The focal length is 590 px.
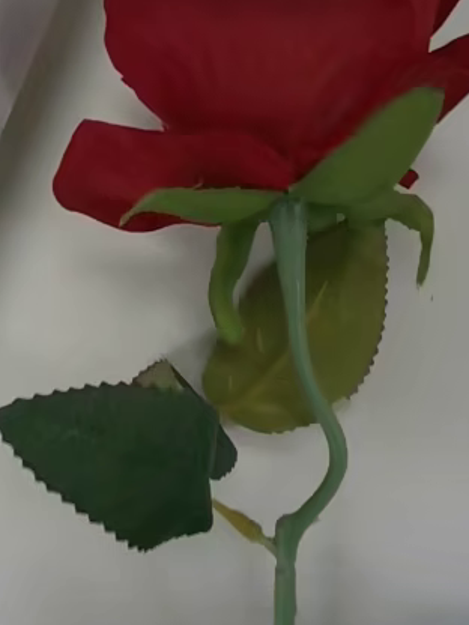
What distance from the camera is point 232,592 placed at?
7.53 inches

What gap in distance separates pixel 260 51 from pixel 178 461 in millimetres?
80

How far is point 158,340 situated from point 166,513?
0.222 feet

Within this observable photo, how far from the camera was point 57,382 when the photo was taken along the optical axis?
0.18m

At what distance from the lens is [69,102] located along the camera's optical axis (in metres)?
0.17

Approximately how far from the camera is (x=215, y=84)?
0.11 m

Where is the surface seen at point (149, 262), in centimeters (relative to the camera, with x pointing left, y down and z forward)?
(2.5, -1.5, 17.5)

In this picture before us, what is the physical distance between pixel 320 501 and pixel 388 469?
2.17 inches

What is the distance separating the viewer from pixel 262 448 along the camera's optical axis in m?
0.18

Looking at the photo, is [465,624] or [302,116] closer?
[302,116]

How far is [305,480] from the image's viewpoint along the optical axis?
0.19 metres

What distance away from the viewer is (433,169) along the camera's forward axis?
175 millimetres

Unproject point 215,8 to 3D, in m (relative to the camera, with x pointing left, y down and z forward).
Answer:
(0.003, -0.053, 0.104)

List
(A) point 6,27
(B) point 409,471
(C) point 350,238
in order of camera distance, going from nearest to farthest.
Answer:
(A) point 6,27, (C) point 350,238, (B) point 409,471

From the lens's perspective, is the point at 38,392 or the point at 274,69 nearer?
the point at 274,69

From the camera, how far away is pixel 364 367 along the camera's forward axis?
162 mm

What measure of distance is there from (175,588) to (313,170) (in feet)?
0.48

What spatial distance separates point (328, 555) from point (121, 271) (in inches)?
4.47

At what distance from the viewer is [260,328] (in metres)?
0.17

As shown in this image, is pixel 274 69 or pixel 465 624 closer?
pixel 274 69

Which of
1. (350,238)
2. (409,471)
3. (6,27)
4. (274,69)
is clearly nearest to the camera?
(274,69)

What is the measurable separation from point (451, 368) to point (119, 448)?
115 millimetres

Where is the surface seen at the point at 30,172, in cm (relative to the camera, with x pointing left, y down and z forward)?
(5.7, -4.0, 16.9)
